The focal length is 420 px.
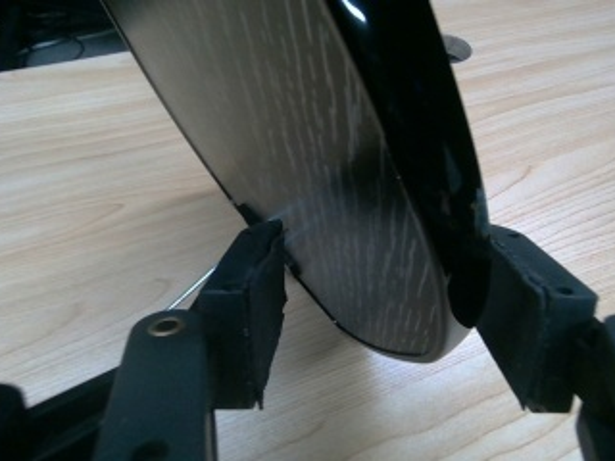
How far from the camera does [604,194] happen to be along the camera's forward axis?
0.247 meters

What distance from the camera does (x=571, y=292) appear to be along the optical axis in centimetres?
6.9

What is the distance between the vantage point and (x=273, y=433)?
173mm

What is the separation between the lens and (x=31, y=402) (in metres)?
0.184

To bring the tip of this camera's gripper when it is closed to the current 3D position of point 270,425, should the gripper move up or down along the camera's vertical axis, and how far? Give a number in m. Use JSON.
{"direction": "down", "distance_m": 0.073}

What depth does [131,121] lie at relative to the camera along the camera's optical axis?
29.9 centimetres

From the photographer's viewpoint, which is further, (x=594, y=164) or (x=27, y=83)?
(x=27, y=83)

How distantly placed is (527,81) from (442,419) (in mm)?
278

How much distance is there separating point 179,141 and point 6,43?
1.533 m

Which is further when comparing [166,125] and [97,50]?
[97,50]

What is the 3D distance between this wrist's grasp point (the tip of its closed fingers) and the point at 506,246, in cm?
3.7

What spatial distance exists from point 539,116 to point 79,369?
0.326 m

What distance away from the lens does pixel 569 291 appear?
69 mm

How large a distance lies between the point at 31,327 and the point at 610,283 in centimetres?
29.1

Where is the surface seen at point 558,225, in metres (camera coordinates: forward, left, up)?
(0.234, -0.147, 0.003)

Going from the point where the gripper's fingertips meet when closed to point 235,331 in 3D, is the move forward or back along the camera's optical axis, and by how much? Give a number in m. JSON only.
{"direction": "back", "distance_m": 0.038}

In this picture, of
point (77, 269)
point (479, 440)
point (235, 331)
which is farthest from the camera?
point (77, 269)

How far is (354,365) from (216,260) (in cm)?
9.1

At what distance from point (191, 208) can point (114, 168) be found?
6.4 cm

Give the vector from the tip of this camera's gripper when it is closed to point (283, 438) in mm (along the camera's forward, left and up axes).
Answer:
(59, 27, -78)

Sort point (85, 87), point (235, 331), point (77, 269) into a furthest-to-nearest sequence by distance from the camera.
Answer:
point (85, 87) > point (77, 269) > point (235, 331)

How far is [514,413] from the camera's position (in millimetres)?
172

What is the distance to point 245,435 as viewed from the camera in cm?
17.3

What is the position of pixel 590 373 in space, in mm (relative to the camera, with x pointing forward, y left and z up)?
(65, -47, -24)

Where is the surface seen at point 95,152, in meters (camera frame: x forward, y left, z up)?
(0.280, 0.137, 0.051)

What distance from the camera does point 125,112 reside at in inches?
12.04

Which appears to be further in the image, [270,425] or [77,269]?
[77,269]
